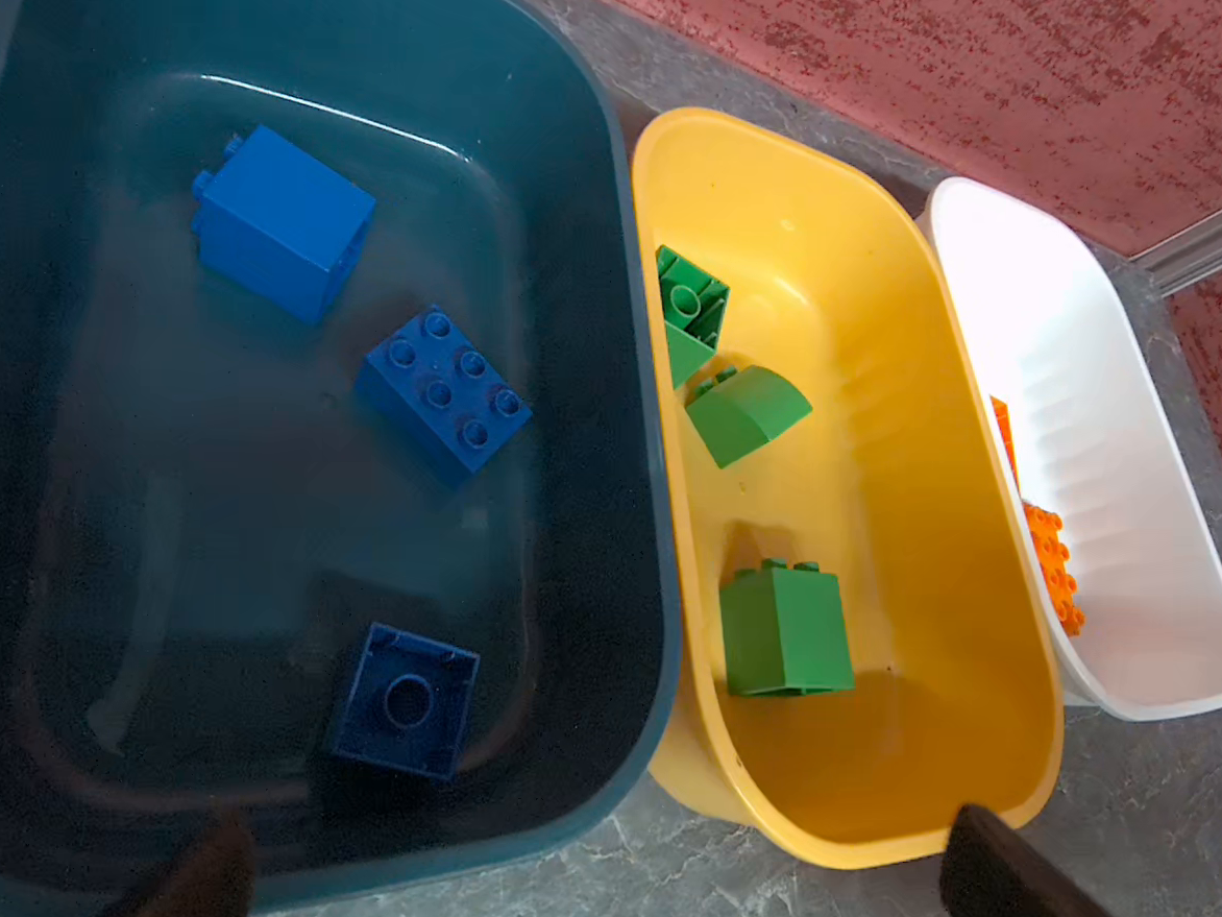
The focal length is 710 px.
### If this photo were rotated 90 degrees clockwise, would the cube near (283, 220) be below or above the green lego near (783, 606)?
Above.

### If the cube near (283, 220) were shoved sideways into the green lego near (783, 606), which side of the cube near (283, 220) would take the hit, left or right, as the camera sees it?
Right.

